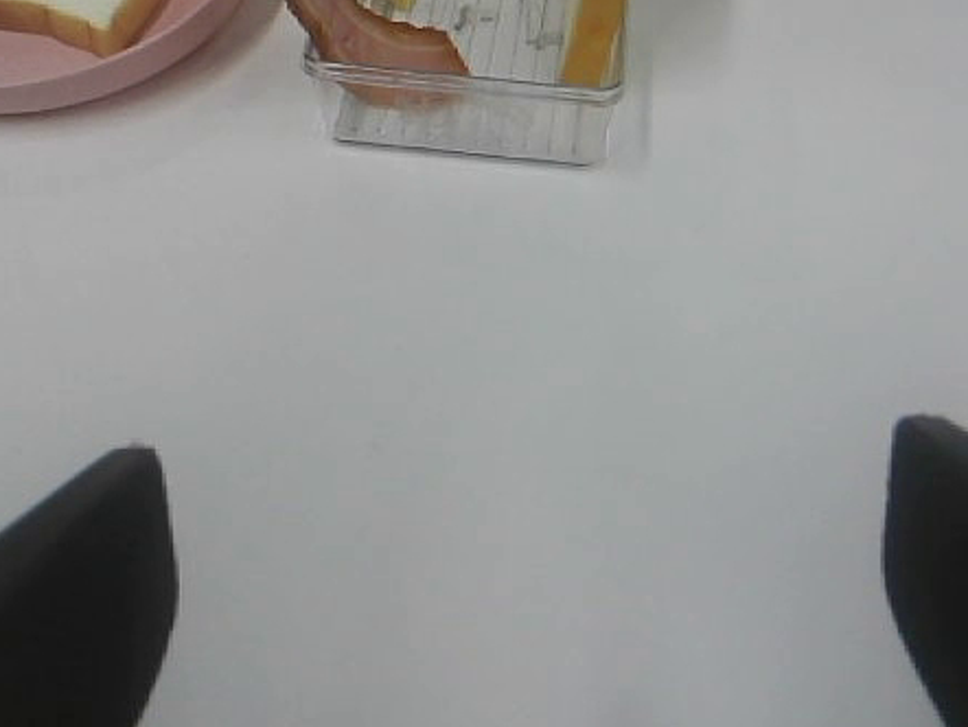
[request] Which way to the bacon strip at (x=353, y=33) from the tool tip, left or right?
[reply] Left
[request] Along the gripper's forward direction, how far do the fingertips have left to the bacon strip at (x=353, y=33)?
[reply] 0.369 metres
